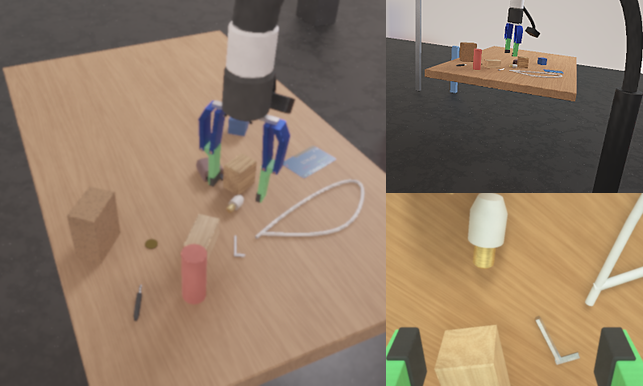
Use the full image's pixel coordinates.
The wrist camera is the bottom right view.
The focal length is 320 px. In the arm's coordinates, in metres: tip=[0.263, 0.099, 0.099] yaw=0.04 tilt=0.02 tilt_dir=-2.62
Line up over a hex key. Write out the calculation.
Hex key: at (552, 345)
Going straight down, the gripper lands at: (511, 268)
Gap right in the image: about 0.025 m
Gap up in the image: about -0.051 m
Image right, in the arm's axes = (cos(yaw), sin(yaw)) = (cos(0.04), sin(0.04)) = (0.999, 0.040)
Image up, in the arm's axes = (-sin(yaw), cos(yaw)) = (-0.040, 0.999)
Move = gap right * image right + gap up * image up = 0.025 * (0.999, 0.040) + (-0.051) * (-0.040, 0.999) = (0.027, -0.050) m
Goal = tip + move = (0.263, 0.099) + (0.027, -0.050) = (0.290, 0.049) m
Distance to move = sqrt(0.027^2 + (-0.050)^2) = 0.057 m
Lined up before moving (within 0.02 m)? 0.057 >= 0.02, so no
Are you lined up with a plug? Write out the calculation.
Plug: at (487, 227)
Going straight down, the gripper lands at: (511, 268)
Gap right in the image: about -0.011 m
Gap up in the image: about 0.030 m
Image right, in the arm's axes = (cos(yaw), sin(yaw)) = (cos(0.04), sin(0.04)) = (0.999, 0.040)
Image up, in the arm's axes = (-sin(yaw), cos(yaw)) = (-0.040, 0.999)
Move = gap right * image right + gap up * image up = -0.011 * (0.999, 0.040) + 0.030 * (-0.040, 0.999) = (-0.012, 0.030) m
Goal = tip + move = (0.263, 0.099) + (-0.012, 0.030) = (0.251, 0.129) m
Distance to move = sqrt((-0.012)^2 + 0.030^2) = 0.032 m
Lined up (within 0.02 m)? 0.032 >= 0.02, so no
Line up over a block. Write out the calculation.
Block: at (475, 377)
Going straight down, the gripper lands at: (511, 268)
Gap right in the image: about -0.019 m
Gap up in the image: about -0.046 m
Image right, in the arm's axes = (cos(yaw), sin(yaw)) = (cos(0.04), sin(0.04)) = (0.999, 0.040)
Image up, in the arm's axes = (-sin(yaw), cos(yaw)) = (-0.040, 0.999)
Move = gap right * image right + gap up * image up = -0.019 * (0.999, 0.040) + (-0.046) * (-0.040, 0.999) = (-0.017, -0.047) m
Goal = tip + move = (0.263, 0.099) + (-0.017, -0.047) = (0.246, 0.052) m
Distance to move = sqrt((-0.017)^2 + (-0.047)^2) = 0.050 m
Lined up before moving (within 0.02 m)? 0.050 >= 0.02, so no
